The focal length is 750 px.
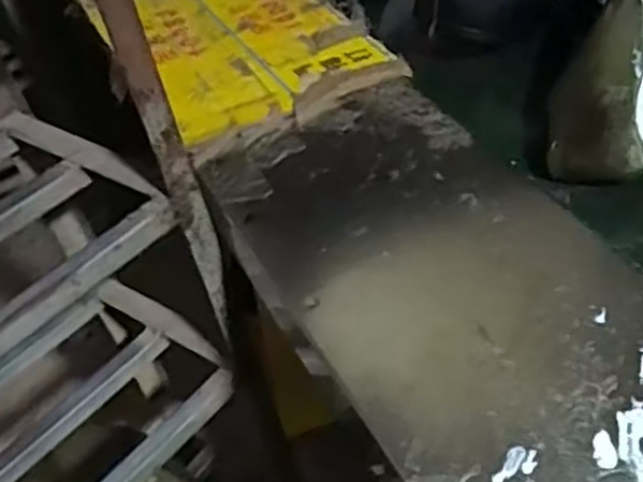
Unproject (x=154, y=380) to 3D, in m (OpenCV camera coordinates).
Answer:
(-0.204, 0.174, 0.958)

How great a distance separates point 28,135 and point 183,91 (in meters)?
0.14

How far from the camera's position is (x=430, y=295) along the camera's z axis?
0.50 metres

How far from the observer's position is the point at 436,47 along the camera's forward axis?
0.76 metres

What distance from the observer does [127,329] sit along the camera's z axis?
0.87 metres

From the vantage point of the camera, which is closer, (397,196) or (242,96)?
(397,196)

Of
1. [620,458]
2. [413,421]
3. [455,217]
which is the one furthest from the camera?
[455,217]

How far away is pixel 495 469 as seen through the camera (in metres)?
0.40

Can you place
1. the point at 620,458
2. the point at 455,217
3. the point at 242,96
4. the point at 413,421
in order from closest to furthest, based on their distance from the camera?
the point at 620,458 → the point at 413,421 → the point at 455,217 → the point at 242,96

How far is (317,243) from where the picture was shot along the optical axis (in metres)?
0.56

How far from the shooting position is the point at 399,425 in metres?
0.42

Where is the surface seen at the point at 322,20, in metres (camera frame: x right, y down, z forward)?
(0.003, -0.235, 0.817)

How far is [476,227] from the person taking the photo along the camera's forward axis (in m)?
0.55

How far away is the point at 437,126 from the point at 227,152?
0.18 m

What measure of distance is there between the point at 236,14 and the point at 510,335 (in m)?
0.54

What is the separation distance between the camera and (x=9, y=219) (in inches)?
24.49

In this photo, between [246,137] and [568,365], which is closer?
[568,365]

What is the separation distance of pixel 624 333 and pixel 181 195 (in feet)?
1.11

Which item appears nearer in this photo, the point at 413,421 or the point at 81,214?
the point at 413,421

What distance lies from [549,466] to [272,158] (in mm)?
356

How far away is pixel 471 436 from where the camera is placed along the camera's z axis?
1.357ft

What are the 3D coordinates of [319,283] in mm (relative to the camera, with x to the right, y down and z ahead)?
(-1, 30, 528)

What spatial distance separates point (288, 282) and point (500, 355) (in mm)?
165
